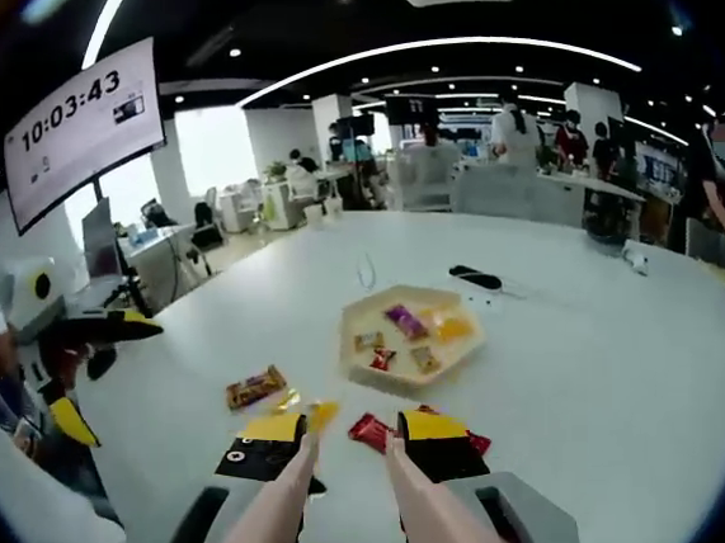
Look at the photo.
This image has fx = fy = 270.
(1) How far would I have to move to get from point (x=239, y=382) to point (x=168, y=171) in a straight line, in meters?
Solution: Approximately 5.131 m
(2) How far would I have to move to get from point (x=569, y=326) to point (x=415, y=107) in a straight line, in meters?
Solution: Approximately 2.842 m
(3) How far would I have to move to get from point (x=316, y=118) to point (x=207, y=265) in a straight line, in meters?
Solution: Approximately 5.304 m
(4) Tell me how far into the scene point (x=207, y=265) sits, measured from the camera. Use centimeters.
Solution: Approximately 233.5 cm
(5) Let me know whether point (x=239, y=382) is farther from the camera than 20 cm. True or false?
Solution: True
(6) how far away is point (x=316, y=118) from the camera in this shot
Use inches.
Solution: Approximately 235.3 in
